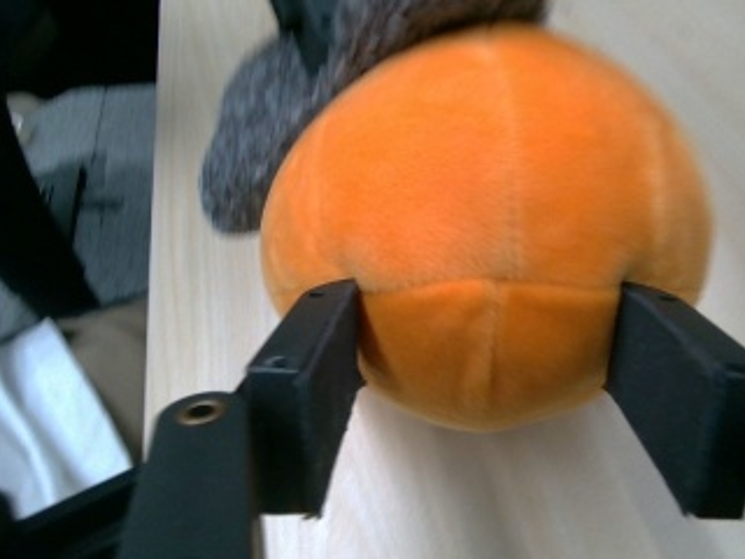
Please tell me the depth of the grey cloth located at [275, 98] as seen from the camera. I need it in centimeters. Answer: Roughly 15.6 cm
Depth reading at the orange plush ball located at [487, 189] in centimeters? Answer: Roughly 9.3 cm
Is the orange plush ball located at [487, 189] more than 4 cm in width? Reply YES or NO. Answer: YES
If I drew a straight line from the orange plush ball located at [487, 189] to the grey cloth located at [275, 98], how long would it be in centimeters? Answer: Roughly 9.5 cm
